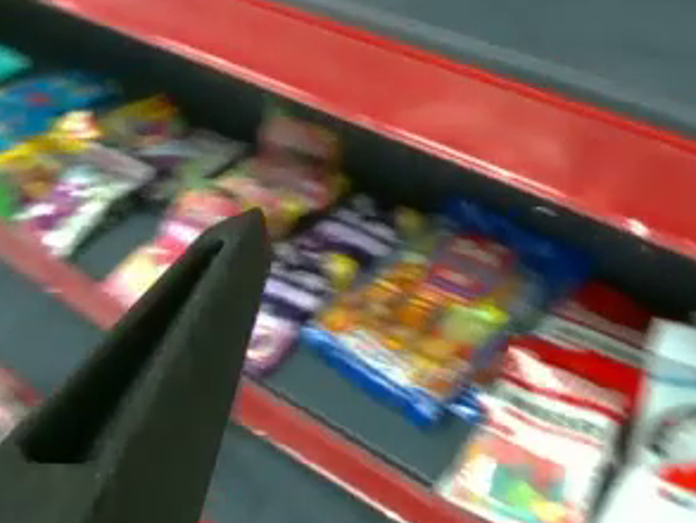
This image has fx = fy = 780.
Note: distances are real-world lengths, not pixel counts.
Between pixel (219, 372) and pixel (191, 210), the distance is 31.2 inches.
Pixel (694, 136) is at a depth of 10.0 inches.
As the crow flies, pixel (530, 407) to pixel (181, 196) is 18.6 inches.
From the viewpoint of this photo, pixel (219, 372) is 4.3 inches away.
A string stretched from pixel (150, 265) to pixel (694, 136) would measure 27.2 inches.
Judging by eye, pixel (150, 265) is 34.1 inches from the camera.
Along the camera's viewing axis, pixel (530, 407) is 24.4 inches out.
From where the picture was taken, pixel (333, 310) is about 29.3 inches away.
